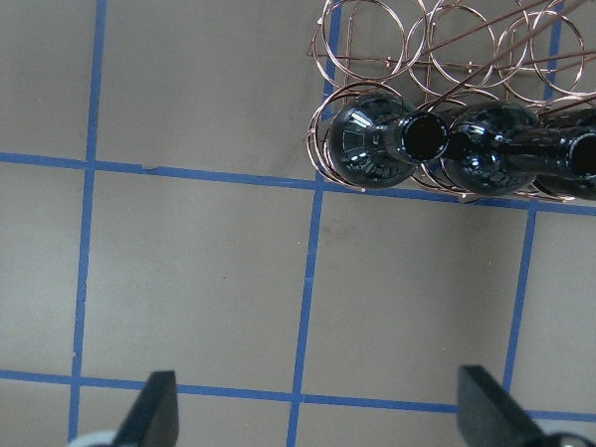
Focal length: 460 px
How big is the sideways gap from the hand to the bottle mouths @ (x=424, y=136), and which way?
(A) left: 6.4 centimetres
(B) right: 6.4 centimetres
B
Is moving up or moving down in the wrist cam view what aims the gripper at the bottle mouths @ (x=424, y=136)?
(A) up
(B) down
A
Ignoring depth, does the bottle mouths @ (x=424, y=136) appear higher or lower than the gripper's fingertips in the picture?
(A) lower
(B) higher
B
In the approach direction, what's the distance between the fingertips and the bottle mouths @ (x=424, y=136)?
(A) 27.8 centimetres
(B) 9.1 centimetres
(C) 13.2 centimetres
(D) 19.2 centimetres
B
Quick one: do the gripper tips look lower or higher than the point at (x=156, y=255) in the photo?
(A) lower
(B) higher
A
